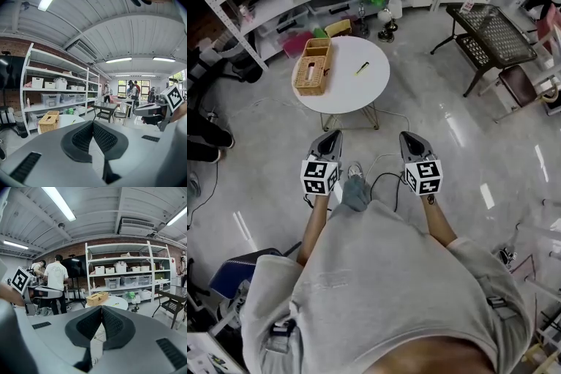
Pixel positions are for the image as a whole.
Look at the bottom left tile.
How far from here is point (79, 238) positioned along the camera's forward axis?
2144mm

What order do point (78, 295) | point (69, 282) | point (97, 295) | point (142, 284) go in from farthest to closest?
point (69, 282) > point (78, 295) > point (142, 284) > point (97, 295)

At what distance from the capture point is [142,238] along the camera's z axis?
5.323 ft

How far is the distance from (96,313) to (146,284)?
6.373 ft

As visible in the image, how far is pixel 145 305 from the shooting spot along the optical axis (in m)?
1.24

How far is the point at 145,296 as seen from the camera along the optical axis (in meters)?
1.20

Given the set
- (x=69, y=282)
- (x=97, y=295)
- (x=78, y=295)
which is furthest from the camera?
(x=69, y=282)

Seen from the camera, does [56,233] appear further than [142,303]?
Yes

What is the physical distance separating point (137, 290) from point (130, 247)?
144.4 centimetres

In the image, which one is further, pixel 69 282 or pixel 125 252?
pixel 69 282

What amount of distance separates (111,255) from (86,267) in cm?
112.9

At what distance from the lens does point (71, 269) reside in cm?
195.2

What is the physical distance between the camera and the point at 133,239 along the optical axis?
1.75 m

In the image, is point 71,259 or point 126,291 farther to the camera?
point 71,259

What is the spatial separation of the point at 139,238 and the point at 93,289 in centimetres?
286.3

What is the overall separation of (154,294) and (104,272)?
180.6 centimetres

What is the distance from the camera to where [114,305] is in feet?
1.87

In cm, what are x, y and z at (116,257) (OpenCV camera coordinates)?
(85.4, -89.2, 198.0)

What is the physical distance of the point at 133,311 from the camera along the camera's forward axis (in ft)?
3.79

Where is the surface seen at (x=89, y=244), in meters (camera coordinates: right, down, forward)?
(-0.229, -1.504, 2.209)

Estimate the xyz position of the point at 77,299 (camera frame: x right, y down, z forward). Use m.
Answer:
(-0.656, 0.781, 2.279)

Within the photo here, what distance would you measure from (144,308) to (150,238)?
2891 mm

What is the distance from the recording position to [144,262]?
1688 mm
